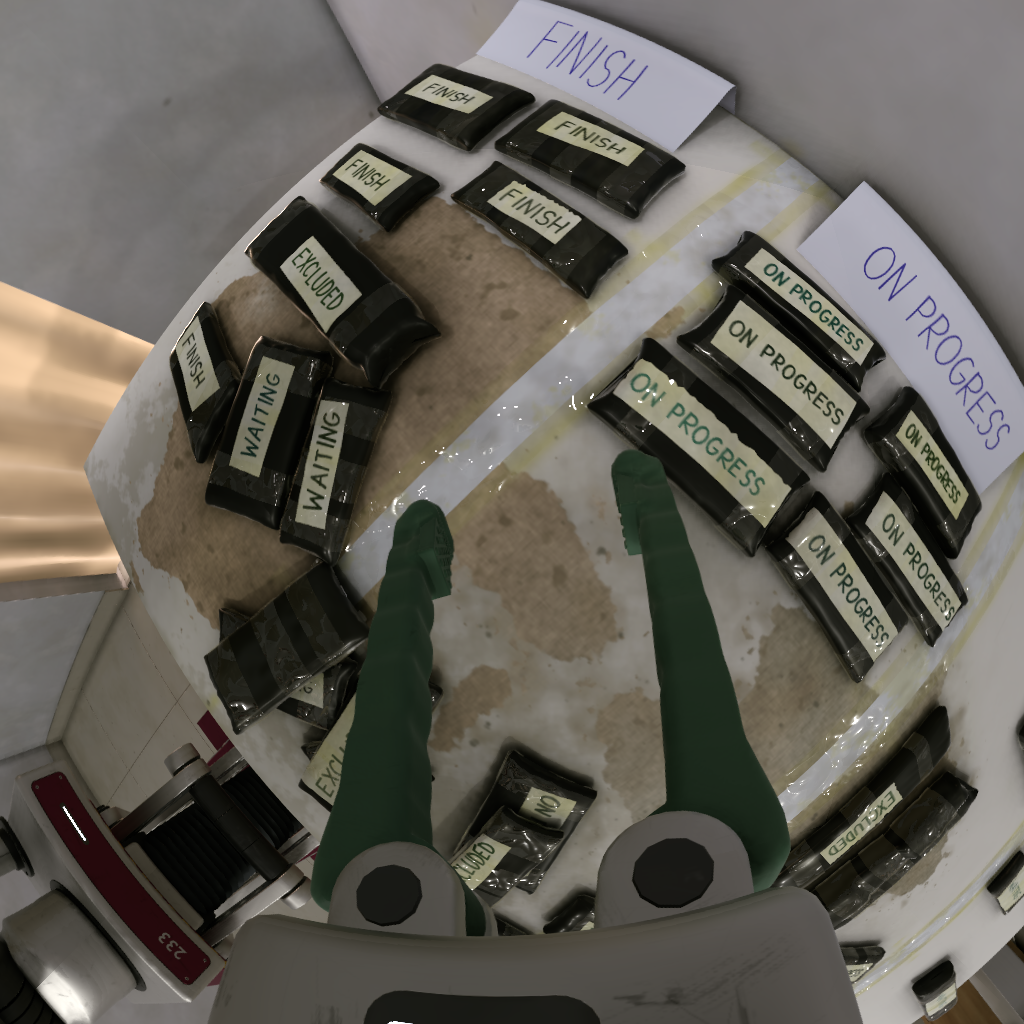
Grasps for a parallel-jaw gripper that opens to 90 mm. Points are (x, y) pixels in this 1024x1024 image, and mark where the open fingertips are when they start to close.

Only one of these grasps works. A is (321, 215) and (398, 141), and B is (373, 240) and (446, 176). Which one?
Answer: B

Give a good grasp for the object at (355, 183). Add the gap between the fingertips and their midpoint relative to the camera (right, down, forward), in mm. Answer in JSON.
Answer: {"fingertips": [[349, 217], [425, 167]], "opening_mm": 64, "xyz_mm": [-87, -222, 260]}

